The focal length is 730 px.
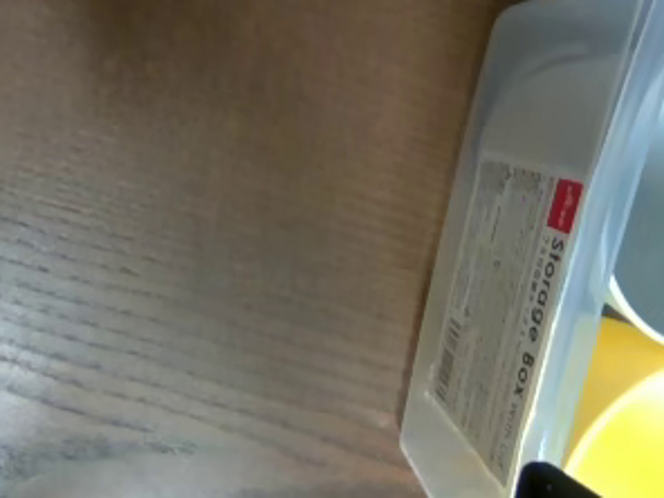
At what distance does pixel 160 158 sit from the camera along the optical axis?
0.746ft

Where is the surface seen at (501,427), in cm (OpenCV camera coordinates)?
(4.1, 4.3, 18.4)

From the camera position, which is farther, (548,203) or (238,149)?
(238,149)

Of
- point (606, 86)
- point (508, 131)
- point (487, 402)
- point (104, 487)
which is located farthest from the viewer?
point (104, 487)

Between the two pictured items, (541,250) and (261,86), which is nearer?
(541,250)

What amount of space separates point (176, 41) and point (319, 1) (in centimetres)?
4.7

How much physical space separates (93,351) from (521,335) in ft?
0.445

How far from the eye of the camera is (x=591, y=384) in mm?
196

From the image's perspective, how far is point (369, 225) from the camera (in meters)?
0.253

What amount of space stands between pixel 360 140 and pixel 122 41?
83mm

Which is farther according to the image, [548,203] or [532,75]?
[532,75]

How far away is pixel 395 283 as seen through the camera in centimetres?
26.1

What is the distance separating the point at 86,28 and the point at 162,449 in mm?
144

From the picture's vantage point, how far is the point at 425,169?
254 millimetres

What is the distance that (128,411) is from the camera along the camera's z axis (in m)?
0.244

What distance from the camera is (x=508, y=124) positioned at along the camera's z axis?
0.225m

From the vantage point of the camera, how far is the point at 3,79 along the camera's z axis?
0.208 meters

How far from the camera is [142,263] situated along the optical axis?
0.766 ft

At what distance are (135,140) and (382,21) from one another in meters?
0.088

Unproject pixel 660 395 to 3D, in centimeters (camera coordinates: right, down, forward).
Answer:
(8.9, 4.0, 21.2)

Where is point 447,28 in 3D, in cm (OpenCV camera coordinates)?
(3.7, -7.3, 24.5)

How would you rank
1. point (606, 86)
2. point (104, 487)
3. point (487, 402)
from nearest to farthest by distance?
point (606, 86) → point (487, 402) → point (104, 487)

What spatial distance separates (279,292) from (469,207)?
6.9cm
